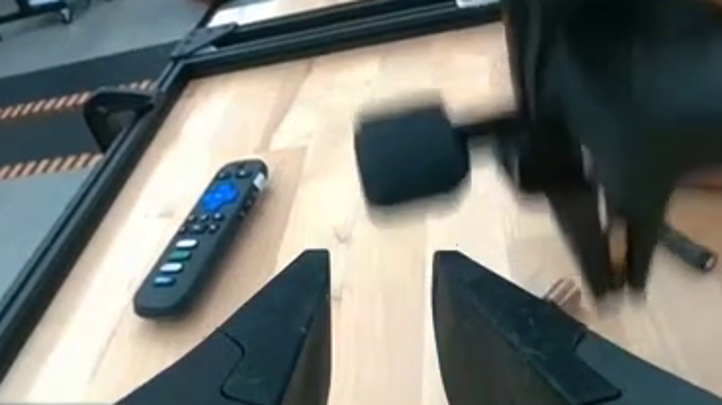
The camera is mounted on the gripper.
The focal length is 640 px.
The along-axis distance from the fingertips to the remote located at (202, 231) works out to 26.9 centimetres.
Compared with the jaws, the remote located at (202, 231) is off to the left.
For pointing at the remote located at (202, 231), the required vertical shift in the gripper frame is down.
